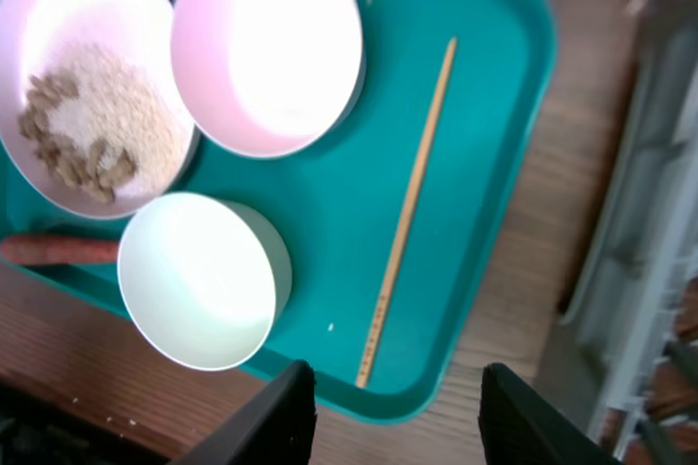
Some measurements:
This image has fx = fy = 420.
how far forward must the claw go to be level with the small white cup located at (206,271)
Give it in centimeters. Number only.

20.1

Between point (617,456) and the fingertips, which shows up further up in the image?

the fingertips

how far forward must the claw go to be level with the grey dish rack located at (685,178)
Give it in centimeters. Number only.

6.9

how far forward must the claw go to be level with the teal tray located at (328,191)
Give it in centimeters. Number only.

19.8

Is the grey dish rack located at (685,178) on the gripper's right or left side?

right

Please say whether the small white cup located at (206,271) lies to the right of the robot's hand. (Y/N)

N

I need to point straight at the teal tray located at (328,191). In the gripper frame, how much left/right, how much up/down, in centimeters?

4.7 left; 2.3 down

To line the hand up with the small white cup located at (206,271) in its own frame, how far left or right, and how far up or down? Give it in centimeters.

14.4 left; 8.8 down

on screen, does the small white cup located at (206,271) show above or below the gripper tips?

above

